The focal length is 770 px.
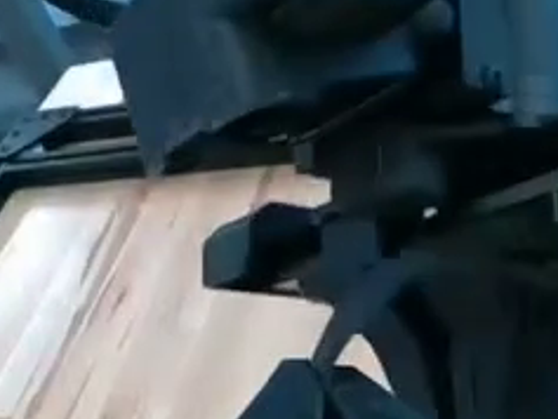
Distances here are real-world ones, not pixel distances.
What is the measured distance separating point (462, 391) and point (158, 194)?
0.43 m

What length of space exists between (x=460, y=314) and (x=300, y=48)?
6.1 centimetres

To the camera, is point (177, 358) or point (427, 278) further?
point (177, 358)

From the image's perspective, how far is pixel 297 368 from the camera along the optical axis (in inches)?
3.98

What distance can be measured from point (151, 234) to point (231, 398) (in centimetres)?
16.5

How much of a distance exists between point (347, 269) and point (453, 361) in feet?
0.10

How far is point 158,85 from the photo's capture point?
14.3cm

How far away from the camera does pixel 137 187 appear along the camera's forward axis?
0.57 metres

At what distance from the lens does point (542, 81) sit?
15.1 cm

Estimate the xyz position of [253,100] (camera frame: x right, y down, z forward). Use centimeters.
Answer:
(-0.4, -1.8, 12.8)

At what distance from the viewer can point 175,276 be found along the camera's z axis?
481 mm

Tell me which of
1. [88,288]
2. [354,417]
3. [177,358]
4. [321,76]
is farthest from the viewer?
[88,288]

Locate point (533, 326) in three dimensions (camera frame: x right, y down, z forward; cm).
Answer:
(5.0, 2.3, 14.9)

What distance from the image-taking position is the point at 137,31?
0.15 m

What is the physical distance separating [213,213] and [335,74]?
385 millimetres

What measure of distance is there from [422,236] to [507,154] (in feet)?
0.07

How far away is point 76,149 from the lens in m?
0.61

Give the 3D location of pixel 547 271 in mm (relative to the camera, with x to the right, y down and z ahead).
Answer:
(51, 12, 147)

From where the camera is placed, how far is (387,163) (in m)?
0.16

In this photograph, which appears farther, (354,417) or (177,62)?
(177,62)

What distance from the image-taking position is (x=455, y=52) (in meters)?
0.15

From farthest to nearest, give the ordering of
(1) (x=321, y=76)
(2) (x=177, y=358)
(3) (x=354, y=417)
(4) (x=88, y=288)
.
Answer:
(4) (x=88, y=288) → (2) (x=177, y=358) → (1) (x=321, y=76) → (3) (x=354, y=417)
